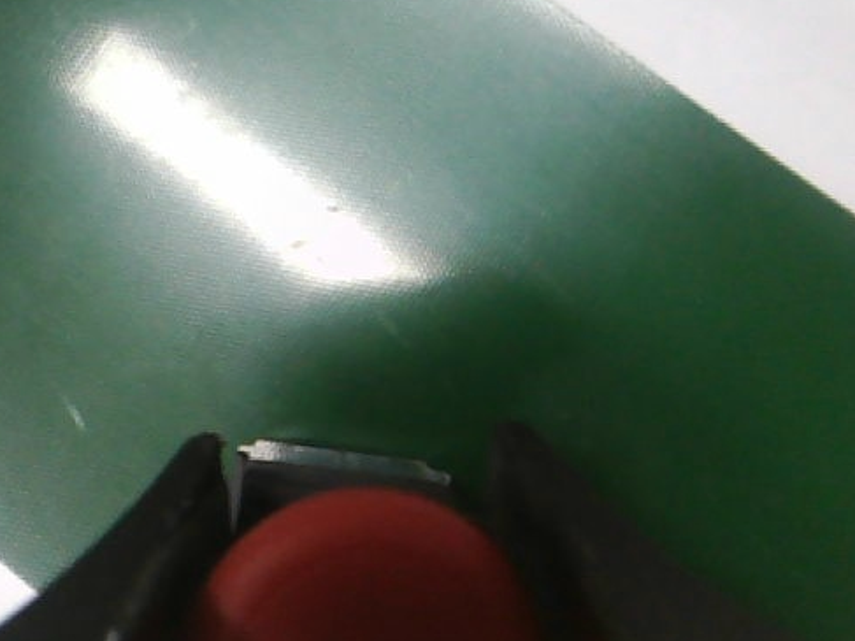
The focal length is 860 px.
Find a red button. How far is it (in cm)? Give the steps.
Position in the image: (366, 594)
Opposite edges: (201, 596), (527, 596)
Apparent size = 527 - 201 = 326 px
Physical size ≈ 3.3 cm
Depth = focal length · physical size / apparent size = 860 · 3.3 / 326 = 8.7 cm
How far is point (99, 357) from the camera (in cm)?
16.7
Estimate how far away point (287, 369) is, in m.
0.164
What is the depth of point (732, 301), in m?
0.159
